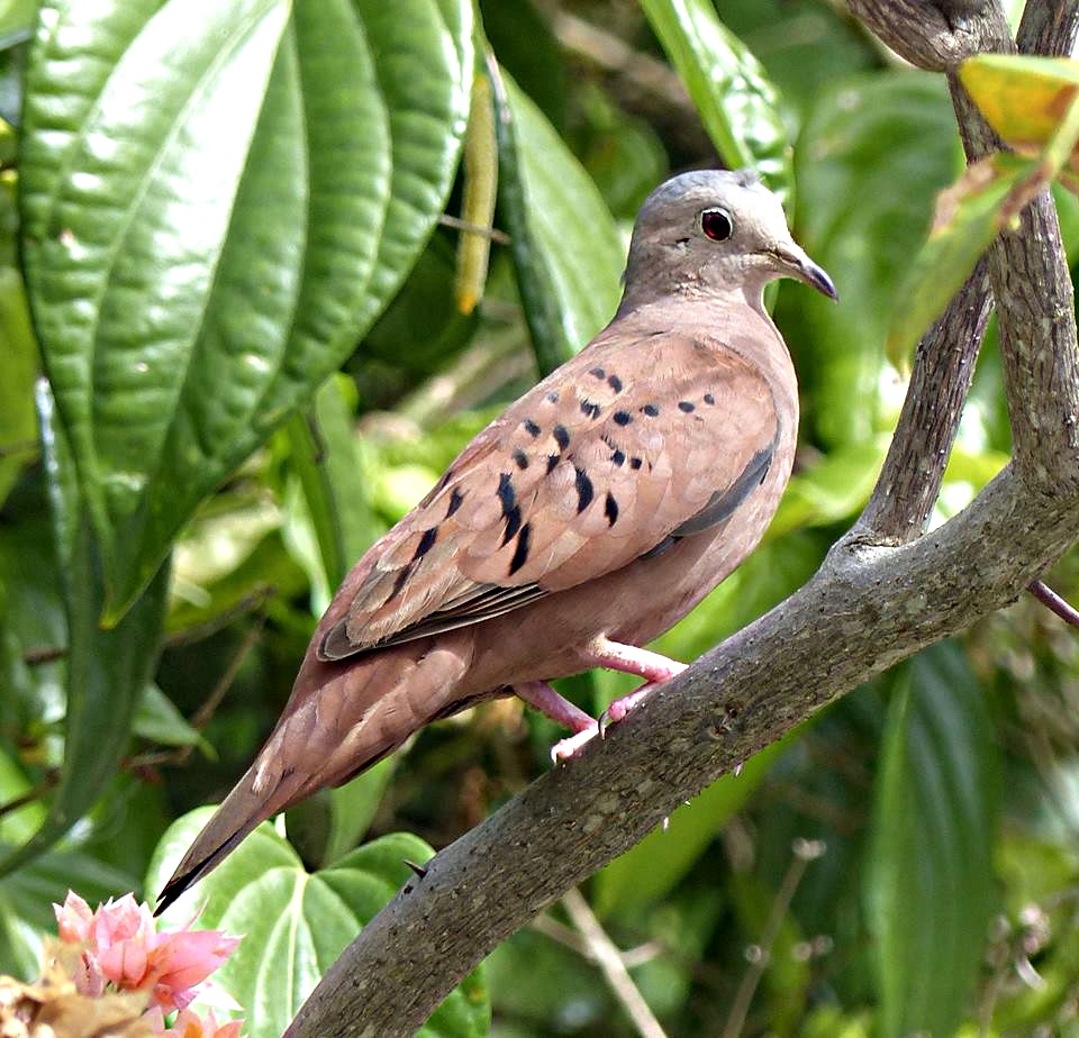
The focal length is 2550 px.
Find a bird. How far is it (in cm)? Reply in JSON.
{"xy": [563, 512], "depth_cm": 44.3}
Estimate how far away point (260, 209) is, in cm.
44.6
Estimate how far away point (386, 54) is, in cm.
46.2
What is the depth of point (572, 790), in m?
0.40
